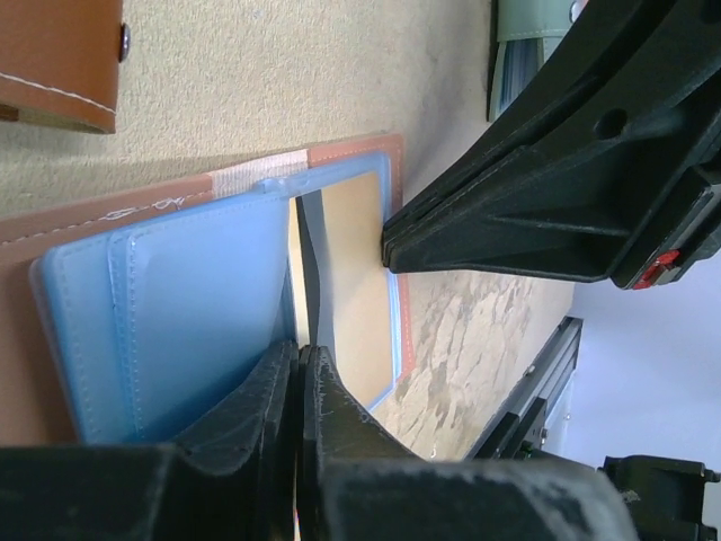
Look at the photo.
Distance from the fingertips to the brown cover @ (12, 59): four inches.
